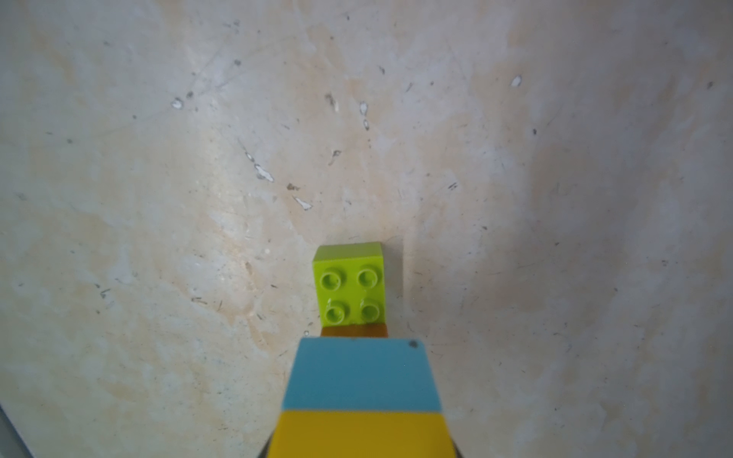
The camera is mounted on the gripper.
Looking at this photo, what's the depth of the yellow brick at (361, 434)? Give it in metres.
About 0.055 m.
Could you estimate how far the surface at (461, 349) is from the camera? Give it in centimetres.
The camera is 15.4 cm from the surface at (461, 349).
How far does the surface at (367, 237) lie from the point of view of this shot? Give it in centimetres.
Looks like 12.7 cm.
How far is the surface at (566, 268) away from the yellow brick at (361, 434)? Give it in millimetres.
Estimated: 142 mm.
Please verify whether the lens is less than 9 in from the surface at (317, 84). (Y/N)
Y
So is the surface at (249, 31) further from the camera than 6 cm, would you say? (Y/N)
Y
